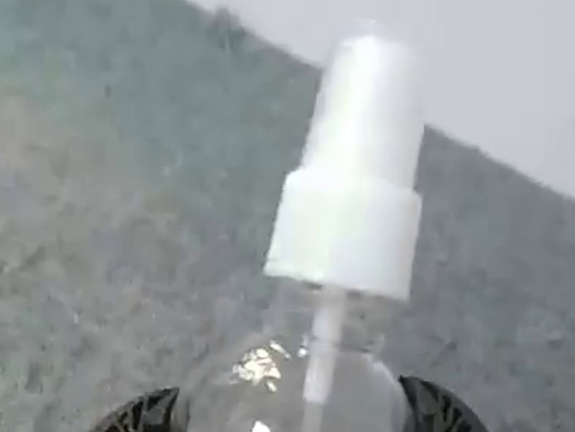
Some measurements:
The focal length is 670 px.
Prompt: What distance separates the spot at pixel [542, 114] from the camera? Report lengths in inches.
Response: 21.7 in

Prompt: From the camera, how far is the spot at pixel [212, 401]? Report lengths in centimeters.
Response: 11.8 cm

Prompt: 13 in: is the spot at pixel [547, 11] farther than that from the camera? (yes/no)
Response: yes

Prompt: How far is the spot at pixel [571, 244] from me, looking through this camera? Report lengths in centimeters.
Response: 50.8 cm

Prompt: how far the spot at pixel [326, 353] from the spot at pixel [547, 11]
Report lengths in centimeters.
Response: 47.0 cm

